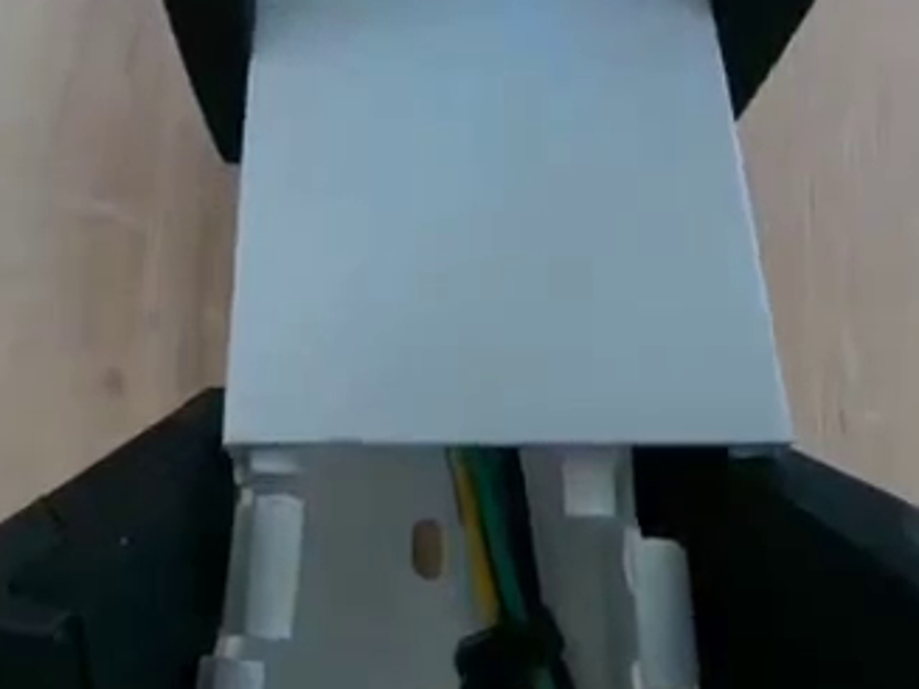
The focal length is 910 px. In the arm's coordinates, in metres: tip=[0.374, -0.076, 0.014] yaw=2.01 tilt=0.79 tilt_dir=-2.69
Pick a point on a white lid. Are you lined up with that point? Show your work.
White lid: pixel (493, 184)
Where the gripper would land, going straight down: (414, 435)
Error right in the picture: about 0.005 m
Error up in the picture: about 0.014 m
Picture right, in the arm's axes = (cos(yaw), sin(yaw)) = (cos(2.01), sin(2.01)) = (-0.425, 0.905)
Picture up, in the arm's axes = (-sin(yaw), cos(yaw)) = (-0.905, -0.425)
Move = error right * picture right + error up * picture up = 0.005 * (-0.425, 0.905) + 0.014 * (-0.905, -0.425) = (-0.015, -0.001) m
Goal = tip + move = (0.374, -0.076) + (-0.015, -0.001) = (0.359, -0.077) m
Distance to move = sqrt((-0.015)^2 + (-0.001)^2) = 0.015 m
Lined up (within 0.02 m)? 0.015 < 0.02, so yes
